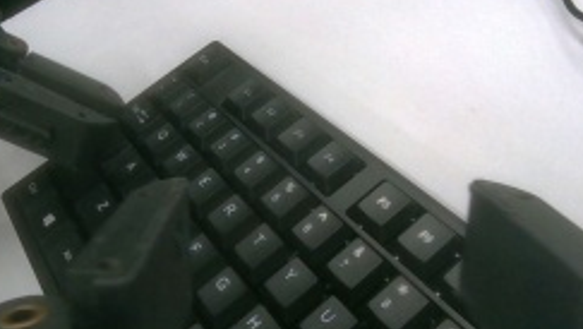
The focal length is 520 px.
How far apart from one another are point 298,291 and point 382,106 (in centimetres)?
10.4

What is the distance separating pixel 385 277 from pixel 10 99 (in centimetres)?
13.9

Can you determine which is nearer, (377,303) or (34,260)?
(377,303)

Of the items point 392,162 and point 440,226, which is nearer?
point 440,226

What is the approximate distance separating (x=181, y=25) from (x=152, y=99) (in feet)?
0.278

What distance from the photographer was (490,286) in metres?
0.092

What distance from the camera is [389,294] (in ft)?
0.507

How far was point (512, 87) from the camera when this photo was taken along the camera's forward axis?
0.225m

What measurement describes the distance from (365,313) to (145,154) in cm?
12.0

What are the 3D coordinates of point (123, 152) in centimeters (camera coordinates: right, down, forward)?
(-7.3, -0.5, 22.6)

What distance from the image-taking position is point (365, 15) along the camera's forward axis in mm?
279

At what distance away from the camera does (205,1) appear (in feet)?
1.061

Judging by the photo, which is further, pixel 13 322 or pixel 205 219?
pixel 205 219

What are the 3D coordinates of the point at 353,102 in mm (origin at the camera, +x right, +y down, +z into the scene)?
(28, -28, 241)

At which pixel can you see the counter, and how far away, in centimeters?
(373, 10), 28.0 centimeters

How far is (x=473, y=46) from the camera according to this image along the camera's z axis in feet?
0.808

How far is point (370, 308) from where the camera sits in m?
0.153

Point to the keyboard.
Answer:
[289, 289]

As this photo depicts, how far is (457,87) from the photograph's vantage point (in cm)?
23.2
